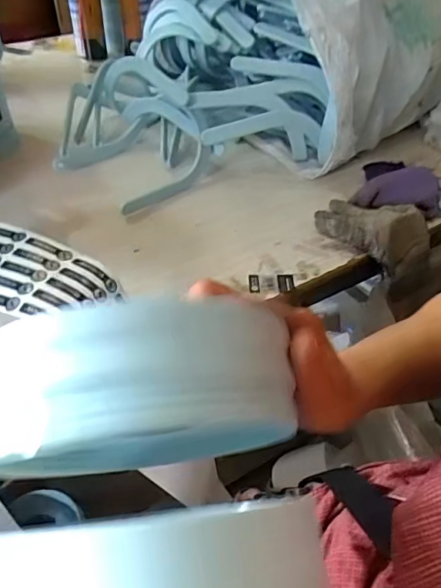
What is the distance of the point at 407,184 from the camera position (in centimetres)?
69.0

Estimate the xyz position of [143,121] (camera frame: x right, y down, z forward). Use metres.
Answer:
(-0.125, -0.277, 0.796)

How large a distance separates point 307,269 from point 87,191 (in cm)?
34.4

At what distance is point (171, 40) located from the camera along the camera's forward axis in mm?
807

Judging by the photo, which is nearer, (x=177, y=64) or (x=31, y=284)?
(x=31, y=284)

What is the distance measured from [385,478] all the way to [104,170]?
581mm

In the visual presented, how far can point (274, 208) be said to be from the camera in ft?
2.26

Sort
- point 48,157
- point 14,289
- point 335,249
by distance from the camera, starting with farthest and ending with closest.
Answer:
point 48,157, point 335,249, point 14,289

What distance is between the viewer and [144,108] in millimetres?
755

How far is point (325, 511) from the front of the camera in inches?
16.46

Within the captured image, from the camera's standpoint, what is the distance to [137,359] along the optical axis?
0.583ft

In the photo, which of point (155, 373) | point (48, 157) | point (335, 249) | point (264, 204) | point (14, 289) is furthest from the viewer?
point (48, 157)

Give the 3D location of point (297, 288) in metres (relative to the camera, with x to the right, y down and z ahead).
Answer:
(0.092, -0.004, 0.572)

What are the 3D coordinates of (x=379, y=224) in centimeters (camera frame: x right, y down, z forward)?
(20.3, -8.7, 61.1)

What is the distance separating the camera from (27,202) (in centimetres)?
67.8

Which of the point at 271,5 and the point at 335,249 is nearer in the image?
the point at 335,249

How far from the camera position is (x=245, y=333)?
202 millimetres

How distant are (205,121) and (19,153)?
296 millimetres

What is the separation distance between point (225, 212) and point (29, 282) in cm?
30.8

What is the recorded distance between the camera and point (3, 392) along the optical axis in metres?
0.18

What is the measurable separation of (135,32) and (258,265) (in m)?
0.77

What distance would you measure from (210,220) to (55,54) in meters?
0.67

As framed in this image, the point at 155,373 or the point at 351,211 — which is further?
the point at 351,211
